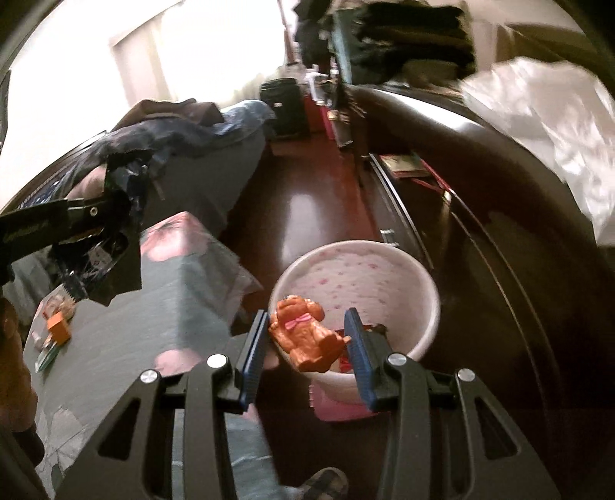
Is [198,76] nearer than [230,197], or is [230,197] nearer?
[230,197]

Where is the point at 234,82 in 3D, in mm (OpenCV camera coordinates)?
(-908, -2115, 2223)

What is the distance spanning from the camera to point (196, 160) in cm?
80.0

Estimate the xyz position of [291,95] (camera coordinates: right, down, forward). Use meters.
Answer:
(-0.192, -1.749, 2.154)

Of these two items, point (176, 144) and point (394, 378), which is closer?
point (394, 378)

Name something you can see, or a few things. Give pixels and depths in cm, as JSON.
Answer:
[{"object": "wrapper", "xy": [127, 181], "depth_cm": 10.8}, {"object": "toy dog", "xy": [304, 335], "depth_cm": 10.3}, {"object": "bin", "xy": [431, 308], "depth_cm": 25.3}]

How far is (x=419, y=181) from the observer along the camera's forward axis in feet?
1.961

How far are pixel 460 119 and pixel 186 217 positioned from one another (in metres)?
0.444

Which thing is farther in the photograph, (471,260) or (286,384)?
(286,384)

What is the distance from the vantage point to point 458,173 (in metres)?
0.221

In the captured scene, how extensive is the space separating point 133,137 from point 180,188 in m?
0.272

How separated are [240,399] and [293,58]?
10.118ft

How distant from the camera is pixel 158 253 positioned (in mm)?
310

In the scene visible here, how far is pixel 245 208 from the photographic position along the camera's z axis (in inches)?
57.12

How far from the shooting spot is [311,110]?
2.278 meters

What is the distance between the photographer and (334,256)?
14.69 inches

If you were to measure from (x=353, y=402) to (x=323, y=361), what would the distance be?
0.390 m

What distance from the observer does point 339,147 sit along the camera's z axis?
1884 mm
